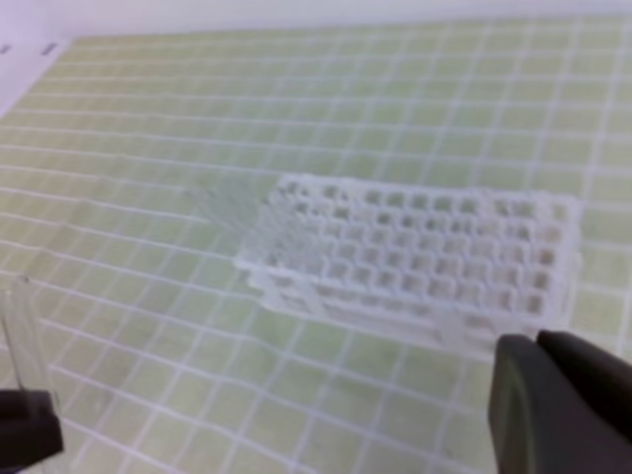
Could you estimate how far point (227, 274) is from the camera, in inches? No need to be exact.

Around 23 inches

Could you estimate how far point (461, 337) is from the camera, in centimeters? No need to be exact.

Around 43 centimeters

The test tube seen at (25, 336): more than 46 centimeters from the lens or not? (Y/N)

Y

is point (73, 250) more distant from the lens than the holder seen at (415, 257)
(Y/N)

Y

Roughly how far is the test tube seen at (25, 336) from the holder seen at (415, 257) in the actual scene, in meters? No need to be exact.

Around 0.42 meters

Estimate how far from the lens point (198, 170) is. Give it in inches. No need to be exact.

Around 28 inches

